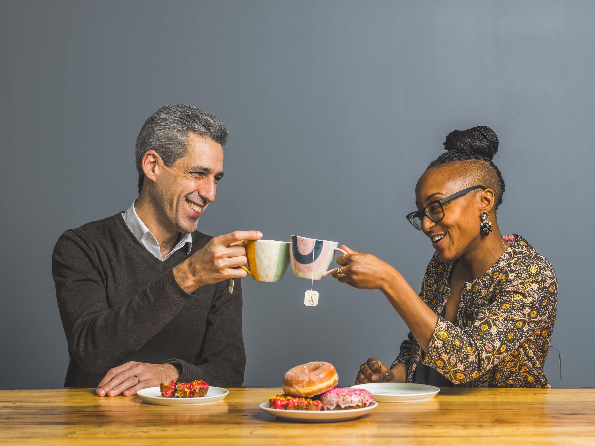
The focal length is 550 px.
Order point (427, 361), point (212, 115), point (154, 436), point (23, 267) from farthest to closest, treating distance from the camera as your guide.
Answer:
point (23, 267)
point (212, 115)
point (427, 361)
point (154, 436)

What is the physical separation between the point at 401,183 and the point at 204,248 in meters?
1.78

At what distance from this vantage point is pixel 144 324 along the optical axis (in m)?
1.51

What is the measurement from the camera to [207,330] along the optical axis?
2.07 meters

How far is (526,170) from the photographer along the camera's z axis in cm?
294

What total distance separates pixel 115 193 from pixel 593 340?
2.66 meters

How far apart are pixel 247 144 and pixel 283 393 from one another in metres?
1.92

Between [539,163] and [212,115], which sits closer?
[212,115]

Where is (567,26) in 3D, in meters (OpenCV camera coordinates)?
(1.48, -1.08, 2.97)

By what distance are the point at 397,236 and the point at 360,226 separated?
208 mm

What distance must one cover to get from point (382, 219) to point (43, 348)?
1899 millimetres

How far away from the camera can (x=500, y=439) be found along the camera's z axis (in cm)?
97

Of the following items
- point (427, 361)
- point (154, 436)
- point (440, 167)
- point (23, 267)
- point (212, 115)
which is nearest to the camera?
point (154, 436)

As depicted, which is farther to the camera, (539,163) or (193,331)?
(539,163)

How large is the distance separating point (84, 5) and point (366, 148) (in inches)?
68.1

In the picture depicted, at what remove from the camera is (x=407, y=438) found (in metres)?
0.98

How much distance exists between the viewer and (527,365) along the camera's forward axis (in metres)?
1.65

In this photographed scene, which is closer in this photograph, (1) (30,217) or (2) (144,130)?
(2) (144,130)

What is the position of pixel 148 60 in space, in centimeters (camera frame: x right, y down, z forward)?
(-82, -89, 303)

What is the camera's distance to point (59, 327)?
290 cm

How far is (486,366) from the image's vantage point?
145 cm

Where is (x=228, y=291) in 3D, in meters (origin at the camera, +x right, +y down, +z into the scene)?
(-0.26, 0.26, 2.07)

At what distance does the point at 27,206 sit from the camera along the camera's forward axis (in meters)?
2.95
